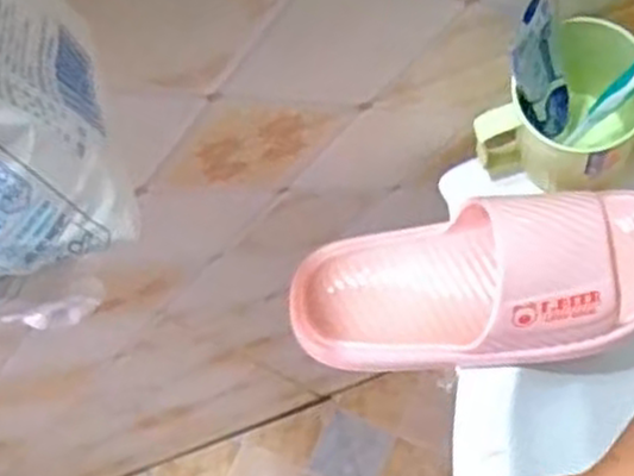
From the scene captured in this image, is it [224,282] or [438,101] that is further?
[224,282]

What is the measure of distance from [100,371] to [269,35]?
49.9cm

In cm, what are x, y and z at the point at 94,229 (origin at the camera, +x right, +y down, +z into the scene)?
(-7.1, -0.2, 31.1)

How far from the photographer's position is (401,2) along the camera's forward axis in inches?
18.30

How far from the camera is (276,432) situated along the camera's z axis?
4.451 ft

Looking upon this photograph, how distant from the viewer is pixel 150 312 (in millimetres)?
766

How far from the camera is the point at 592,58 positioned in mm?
562

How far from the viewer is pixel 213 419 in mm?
1229

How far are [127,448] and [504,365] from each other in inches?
31.31

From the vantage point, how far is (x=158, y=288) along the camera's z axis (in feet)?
2.34

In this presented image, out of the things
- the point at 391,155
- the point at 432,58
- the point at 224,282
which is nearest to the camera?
the point at 432,58

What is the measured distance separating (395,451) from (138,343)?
1.956ft

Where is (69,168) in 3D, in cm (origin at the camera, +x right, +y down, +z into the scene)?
(-7.5, -2.1, 29.7)

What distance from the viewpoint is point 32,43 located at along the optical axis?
30.2cm

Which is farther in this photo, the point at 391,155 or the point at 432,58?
the point at 391,155

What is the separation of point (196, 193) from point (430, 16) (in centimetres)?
19.4

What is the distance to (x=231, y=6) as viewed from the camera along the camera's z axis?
1.395 feet

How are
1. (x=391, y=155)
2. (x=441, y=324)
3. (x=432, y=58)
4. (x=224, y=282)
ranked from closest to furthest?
1. (x=432, y=58)
2. (x=441, y=324)
3. (x=391, y=155)
4. (x=224, y=282)

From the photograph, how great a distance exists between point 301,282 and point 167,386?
0.44 meters

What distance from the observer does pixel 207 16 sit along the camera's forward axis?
16.71 inches

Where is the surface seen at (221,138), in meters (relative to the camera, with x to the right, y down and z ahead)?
(-0.052, -0.057, 0.535)

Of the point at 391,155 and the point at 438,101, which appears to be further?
the point at 391,155

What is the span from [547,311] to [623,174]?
121 mm
